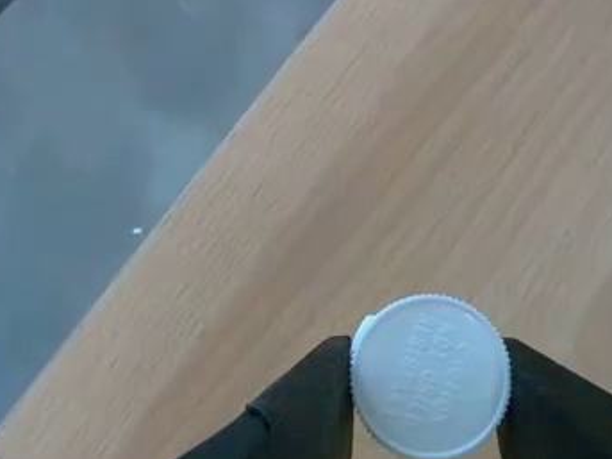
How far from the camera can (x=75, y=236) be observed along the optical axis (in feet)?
4.231

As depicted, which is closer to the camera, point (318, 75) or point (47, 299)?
point (318, 75)

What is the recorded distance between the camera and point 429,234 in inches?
6.30

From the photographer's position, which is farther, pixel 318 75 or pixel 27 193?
pixel 27 193

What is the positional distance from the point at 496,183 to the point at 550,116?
0.027 meters

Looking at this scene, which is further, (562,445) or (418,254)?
(418,254)

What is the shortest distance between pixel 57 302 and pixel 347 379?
127.3 centimetres

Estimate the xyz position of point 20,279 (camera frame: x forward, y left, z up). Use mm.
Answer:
(1280, 589, -107)

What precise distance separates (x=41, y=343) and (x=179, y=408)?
1.189 meters

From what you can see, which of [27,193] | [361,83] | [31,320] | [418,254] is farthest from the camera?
[27,193]

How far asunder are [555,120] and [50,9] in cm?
156.5

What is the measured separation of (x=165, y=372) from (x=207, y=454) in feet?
0.340

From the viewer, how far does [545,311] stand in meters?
0.147

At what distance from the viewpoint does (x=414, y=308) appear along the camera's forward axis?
96 mm

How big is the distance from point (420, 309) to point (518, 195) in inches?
3.11

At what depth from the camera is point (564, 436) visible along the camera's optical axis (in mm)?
70

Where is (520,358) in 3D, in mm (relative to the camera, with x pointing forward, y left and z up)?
(91, -35, -21)

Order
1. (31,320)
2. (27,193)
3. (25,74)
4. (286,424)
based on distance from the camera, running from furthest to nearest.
(25,74) → (27,193) → (31,320) → (286,424)

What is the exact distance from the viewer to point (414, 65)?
0.178 m

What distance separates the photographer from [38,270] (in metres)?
1.280

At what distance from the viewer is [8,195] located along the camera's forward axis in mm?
1351

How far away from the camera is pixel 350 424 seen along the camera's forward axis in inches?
3.58

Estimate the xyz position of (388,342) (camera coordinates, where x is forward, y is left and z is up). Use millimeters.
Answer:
(95, -14, -19)
